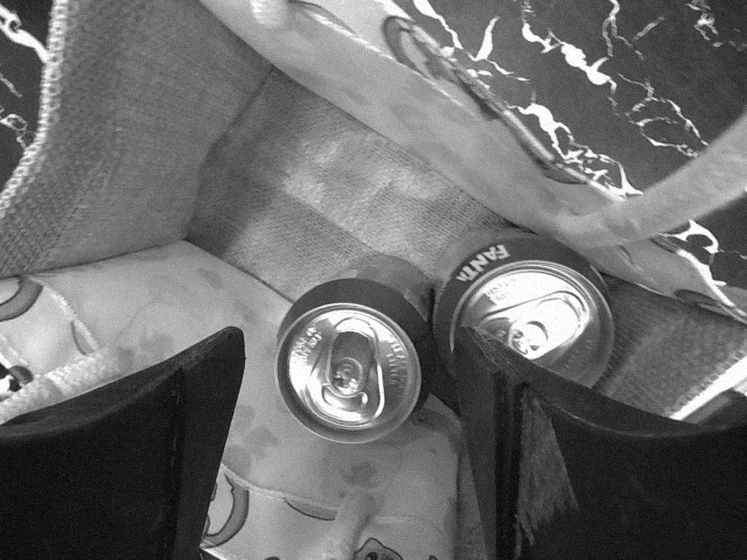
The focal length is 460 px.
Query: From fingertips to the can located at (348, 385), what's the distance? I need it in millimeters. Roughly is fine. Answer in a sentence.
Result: The can located at (348, 385) is located 23 millimetres from the end effector's fingertips.
